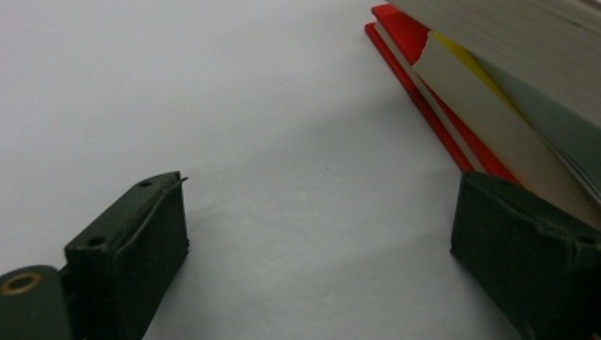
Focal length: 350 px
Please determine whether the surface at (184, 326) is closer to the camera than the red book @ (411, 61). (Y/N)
Y
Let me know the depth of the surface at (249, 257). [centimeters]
10.0 centimeters
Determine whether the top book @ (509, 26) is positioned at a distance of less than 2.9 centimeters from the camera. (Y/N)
N
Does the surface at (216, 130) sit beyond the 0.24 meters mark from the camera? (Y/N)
N
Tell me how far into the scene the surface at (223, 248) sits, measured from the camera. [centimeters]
10.1 centimeters
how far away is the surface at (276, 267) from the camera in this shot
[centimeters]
9.9 centimeters
